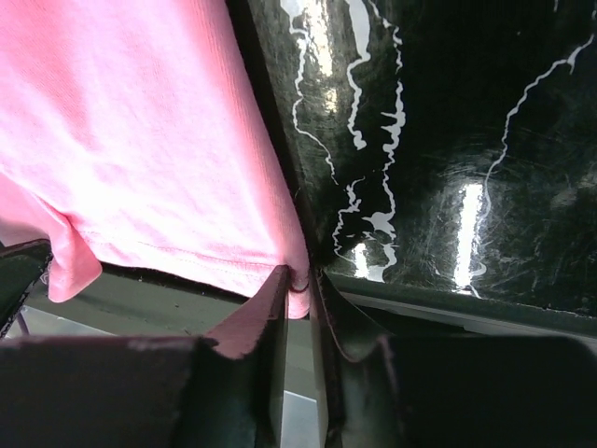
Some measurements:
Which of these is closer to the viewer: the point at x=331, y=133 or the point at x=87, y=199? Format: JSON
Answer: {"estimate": "point at x=331, y=133"}
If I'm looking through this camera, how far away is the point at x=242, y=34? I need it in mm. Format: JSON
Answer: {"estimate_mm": 91}
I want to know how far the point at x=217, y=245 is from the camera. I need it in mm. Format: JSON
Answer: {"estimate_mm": 154}
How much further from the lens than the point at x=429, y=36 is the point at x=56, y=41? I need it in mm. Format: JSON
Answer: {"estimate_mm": 32}
